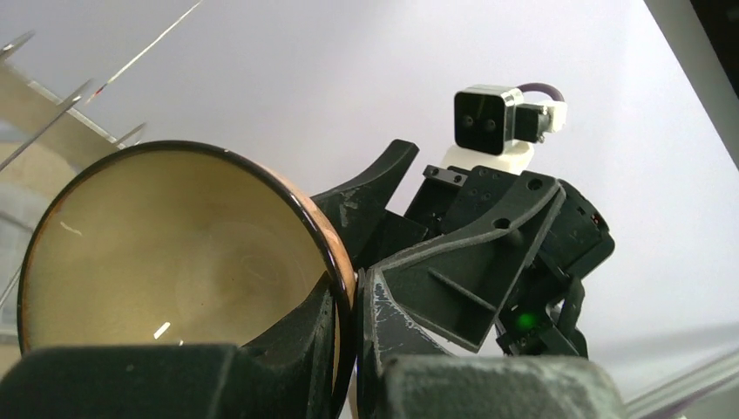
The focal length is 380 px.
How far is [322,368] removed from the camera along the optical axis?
89 millimetres

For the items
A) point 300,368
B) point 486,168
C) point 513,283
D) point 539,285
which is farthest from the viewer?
point 539,285

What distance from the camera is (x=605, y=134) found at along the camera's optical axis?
25.25 inches

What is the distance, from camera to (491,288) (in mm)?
196

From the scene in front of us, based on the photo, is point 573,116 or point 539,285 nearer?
point 539,285

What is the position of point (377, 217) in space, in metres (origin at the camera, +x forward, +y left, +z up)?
(0.257, -0.002, -0.003)

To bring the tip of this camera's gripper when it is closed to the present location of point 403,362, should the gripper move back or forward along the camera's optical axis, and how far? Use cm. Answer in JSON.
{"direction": "back", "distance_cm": 11.3}

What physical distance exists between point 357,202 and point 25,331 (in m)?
0.167

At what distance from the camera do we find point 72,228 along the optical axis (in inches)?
5.44

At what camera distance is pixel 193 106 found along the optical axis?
0.662 m

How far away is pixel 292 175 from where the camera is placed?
2.199 ft

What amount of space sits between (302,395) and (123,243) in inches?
4.68

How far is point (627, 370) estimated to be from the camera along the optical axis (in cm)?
70.1

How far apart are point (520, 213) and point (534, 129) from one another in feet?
0.270

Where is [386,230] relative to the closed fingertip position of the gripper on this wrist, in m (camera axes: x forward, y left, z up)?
(0.114, -0.016, 0.013)

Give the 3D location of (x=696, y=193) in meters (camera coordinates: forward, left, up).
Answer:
(0.647, -0.562, 0.035)

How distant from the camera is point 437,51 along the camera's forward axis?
2.052 ft

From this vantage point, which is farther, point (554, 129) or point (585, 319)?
point (585, 319)

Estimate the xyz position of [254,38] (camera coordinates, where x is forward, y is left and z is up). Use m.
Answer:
(0.636, 0.207, 0.298)

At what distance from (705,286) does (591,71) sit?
0.440m

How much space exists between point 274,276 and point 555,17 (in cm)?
67.1

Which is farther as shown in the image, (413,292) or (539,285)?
(539,285)

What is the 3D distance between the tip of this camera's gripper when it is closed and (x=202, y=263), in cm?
6.6

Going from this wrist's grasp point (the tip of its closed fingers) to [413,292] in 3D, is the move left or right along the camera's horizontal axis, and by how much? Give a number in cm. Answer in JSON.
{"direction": "right", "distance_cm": 2.5}

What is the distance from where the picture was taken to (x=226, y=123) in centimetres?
66.3

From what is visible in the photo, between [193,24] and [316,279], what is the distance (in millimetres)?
671

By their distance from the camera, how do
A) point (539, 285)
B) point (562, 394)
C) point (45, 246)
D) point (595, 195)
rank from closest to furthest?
point (562, 394) < point (45, 246) < point (539, 285) < point (595, 195)
